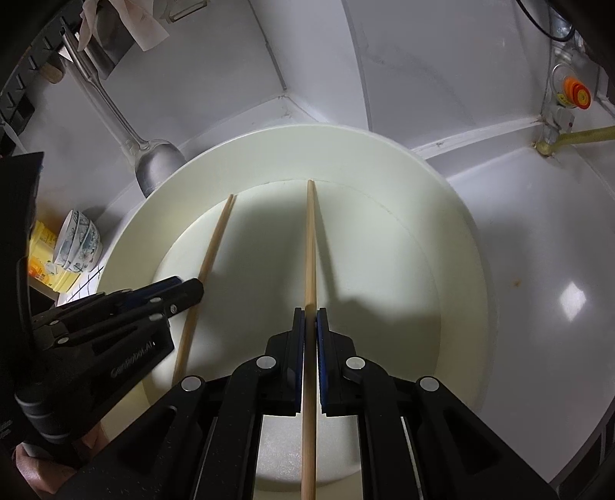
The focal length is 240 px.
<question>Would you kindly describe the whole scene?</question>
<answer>A black gripper reaches over a large, pale round basin, with a thin wooden stick between its jaws and another similar stick to the left. Metal utensils and patterned bowls are visible on the left side. Pale grey and white surfaces surround the basin, with an orange-red knob at the upper right.</answer>
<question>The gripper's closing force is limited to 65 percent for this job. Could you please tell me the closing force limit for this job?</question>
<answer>65 percent</answer>
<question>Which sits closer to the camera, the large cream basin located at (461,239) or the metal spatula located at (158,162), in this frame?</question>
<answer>The large cream basin.</answer>
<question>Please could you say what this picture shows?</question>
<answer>It shows black gripper arms and two thin wooden sticks over a pale round basin in what looks like a kitchen area.</answer>
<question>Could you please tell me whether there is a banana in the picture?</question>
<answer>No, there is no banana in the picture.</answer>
